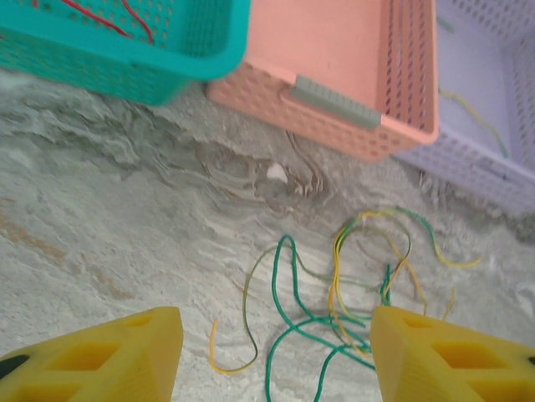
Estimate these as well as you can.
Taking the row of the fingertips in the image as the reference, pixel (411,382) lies below it.
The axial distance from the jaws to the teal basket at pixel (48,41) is 108 mm.
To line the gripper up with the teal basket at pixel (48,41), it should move 112 mm left and 74 mm up.
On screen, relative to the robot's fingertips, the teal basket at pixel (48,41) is higher.
